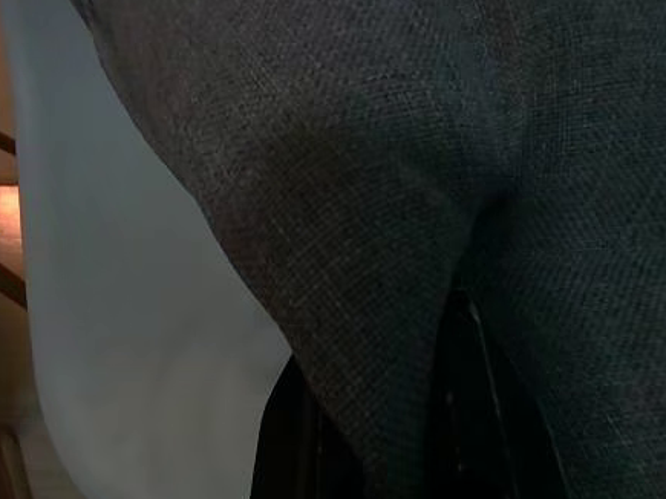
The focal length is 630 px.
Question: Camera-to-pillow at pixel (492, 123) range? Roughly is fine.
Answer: 96 millimetres

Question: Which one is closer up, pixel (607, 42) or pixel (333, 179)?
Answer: pixel (333, 179)

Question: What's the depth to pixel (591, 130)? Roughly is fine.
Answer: 101 millimetres

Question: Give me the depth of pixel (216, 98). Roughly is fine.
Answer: 92 millimetres

